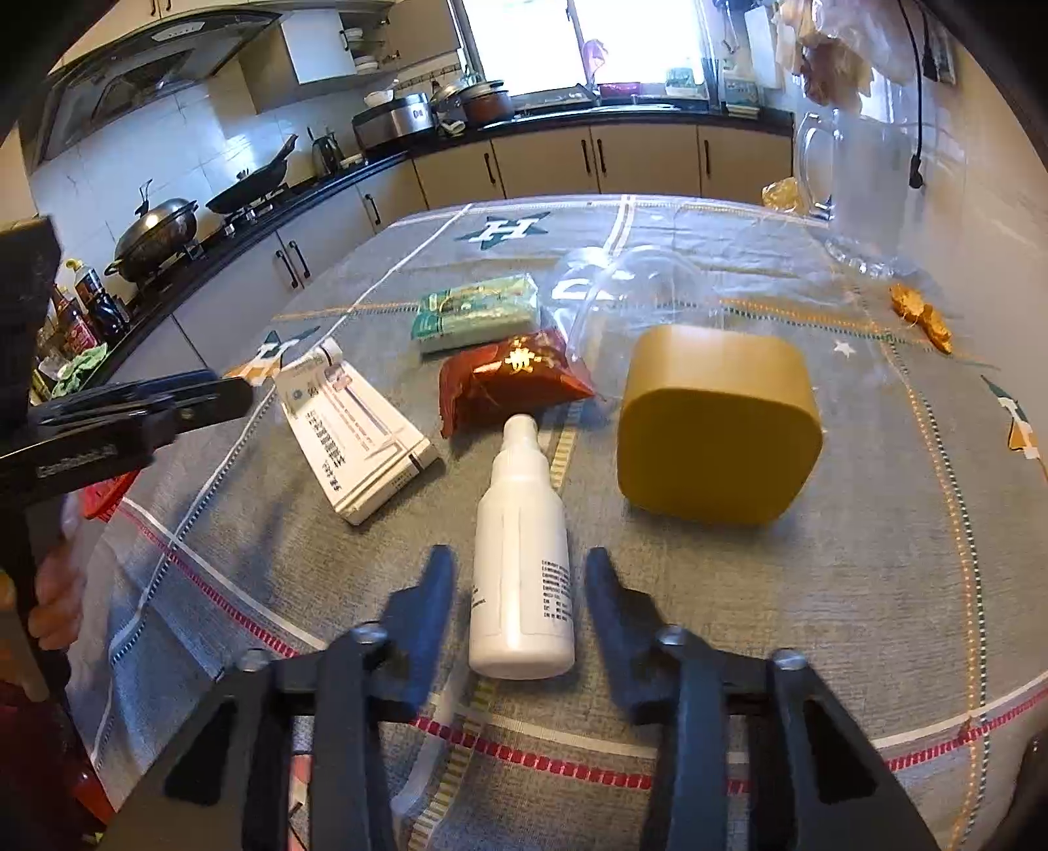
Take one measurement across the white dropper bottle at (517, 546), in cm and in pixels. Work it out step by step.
Physical span ~ 2.7 cm
Edge pixels: (475, 546), (566, 546)
Span in pixels = 566 - 475 = 91 px
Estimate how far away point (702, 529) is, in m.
0.134
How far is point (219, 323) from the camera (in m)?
0.759
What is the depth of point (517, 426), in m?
0.147
